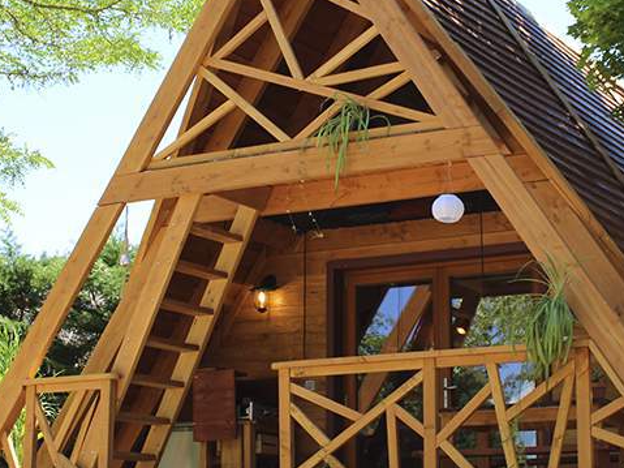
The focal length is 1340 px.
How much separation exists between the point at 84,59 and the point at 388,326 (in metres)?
5.43

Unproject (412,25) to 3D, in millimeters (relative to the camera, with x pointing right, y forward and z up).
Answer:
(665, 8812, 1380)

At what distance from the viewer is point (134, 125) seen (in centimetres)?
957

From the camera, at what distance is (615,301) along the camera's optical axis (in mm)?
7826

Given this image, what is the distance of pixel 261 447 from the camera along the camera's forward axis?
36.2 ft

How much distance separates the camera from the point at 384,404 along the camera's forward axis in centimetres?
849

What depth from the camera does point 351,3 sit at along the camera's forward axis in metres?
9.03

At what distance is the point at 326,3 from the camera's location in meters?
10.9

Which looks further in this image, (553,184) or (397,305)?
(397,305)

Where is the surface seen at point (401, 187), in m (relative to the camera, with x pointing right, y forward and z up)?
(0.66, 9.75, 0.34)

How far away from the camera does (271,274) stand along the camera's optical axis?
1160 cm

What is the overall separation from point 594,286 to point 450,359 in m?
1.07

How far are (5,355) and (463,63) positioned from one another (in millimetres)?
6382

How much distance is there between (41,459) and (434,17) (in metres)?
4.43

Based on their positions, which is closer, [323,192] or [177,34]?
[323,192]

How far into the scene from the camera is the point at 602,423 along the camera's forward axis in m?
10.1

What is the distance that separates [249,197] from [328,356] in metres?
1.84

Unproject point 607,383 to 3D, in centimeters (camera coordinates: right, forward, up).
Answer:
(228, 1028, -115)

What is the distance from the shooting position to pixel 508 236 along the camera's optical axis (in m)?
10.7

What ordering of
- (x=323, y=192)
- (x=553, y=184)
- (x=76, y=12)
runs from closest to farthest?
(x=553, y=184)
(x=323, y=192)
(x=76, y=12)

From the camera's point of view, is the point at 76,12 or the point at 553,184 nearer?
the point at 553,184

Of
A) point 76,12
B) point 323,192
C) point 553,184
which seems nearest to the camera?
point 553,184

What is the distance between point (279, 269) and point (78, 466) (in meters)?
2.67
